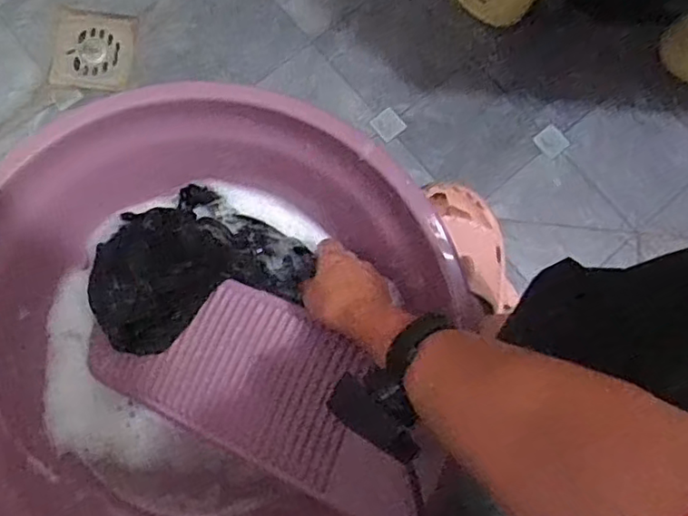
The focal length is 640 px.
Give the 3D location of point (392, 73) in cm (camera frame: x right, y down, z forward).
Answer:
(5.9, -23.4, 80.2)

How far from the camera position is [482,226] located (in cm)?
74.4

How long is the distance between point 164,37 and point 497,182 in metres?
0.462

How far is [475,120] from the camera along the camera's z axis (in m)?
0.796

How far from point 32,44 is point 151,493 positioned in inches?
21.96

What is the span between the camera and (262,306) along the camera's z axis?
0.650m

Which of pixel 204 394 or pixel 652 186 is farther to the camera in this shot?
pixel 652 186

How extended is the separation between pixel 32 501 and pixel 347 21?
0.649 metres

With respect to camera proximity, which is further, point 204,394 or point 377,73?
point 377,73

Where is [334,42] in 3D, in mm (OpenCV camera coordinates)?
(-13, -277, 806)

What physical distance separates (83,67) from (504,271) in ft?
1.873

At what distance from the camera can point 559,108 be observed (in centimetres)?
81.8

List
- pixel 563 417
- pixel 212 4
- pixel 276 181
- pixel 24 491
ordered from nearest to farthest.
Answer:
1. pixel 563 417
2. pixel 24 491
3. pixel 276 181
4. pixel 212 4

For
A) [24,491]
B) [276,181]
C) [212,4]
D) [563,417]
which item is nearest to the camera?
[563,417]

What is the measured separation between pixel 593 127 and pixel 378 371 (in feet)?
1.693

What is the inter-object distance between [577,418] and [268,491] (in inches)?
16.81

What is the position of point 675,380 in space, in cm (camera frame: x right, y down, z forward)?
(23.1, 8.5, 48.6)

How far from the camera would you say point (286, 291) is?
0.664 metres

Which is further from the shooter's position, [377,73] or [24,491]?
[377,73]

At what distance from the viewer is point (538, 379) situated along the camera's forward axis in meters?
0.376

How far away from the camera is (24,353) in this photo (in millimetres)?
633

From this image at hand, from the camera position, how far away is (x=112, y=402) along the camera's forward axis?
673mm

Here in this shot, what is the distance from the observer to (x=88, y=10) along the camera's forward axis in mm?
775
